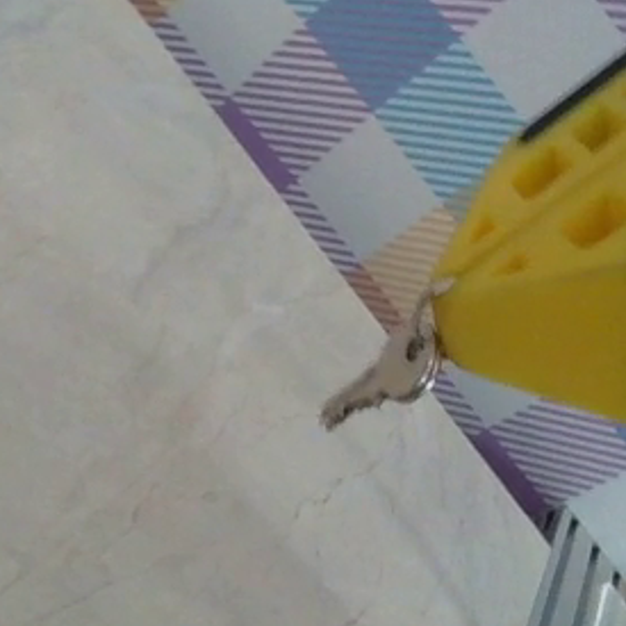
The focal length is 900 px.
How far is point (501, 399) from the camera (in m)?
0.739
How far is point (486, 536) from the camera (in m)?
0.642
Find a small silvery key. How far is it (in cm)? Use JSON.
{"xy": [401, 376], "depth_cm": 15.6}
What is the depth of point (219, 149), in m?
0.660
